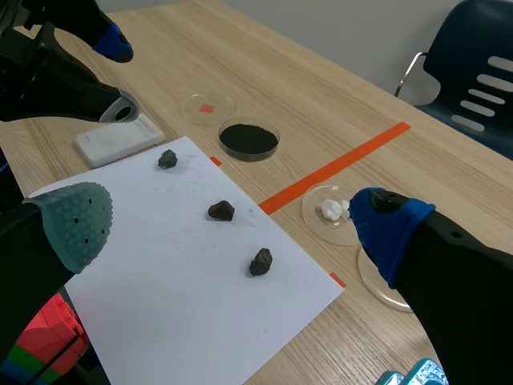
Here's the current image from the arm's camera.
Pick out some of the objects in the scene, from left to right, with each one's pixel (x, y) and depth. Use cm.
- dark rock: [167, 160], 39.4 cm
- white paper sheet: [191, 282], 30.5 cm
- clear petri dish: [208, 109], 50.2 cm
- dark rock: [223, 210], 35.0 cm
- petri dish with black powder: [244, 139], 45.5 cm
- dark rock: [260, 265], 30.6 cm
- orange tape strip: [280, 200], 38.9 cm
- white cotton ball: [331, 209], 36.9 cm
- clear petri dish: [342, 231], 36.6 cm
- white cotton ball: [345, 204], 37.8 cm
- clear petri dish: [369, 273], 33.1 cm
- black chair: [470, 56], 97.1 cm

